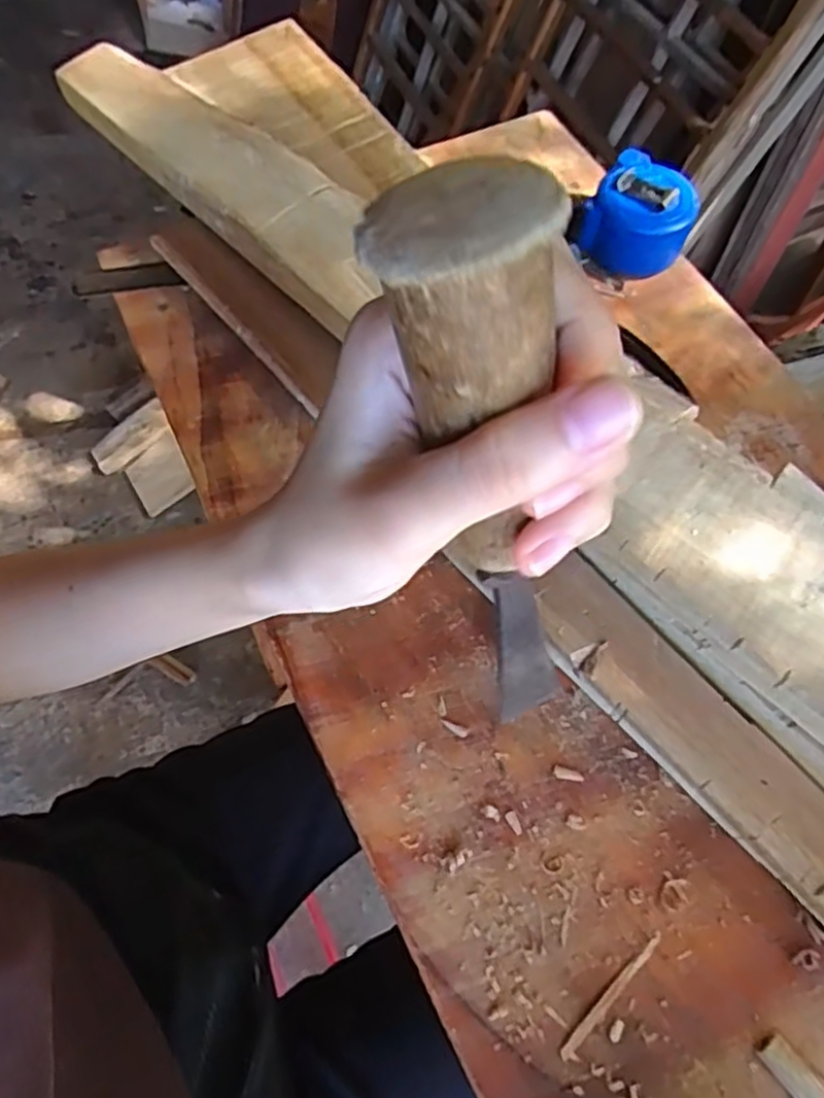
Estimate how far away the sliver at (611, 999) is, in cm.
27.4
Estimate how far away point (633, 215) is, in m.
0.42
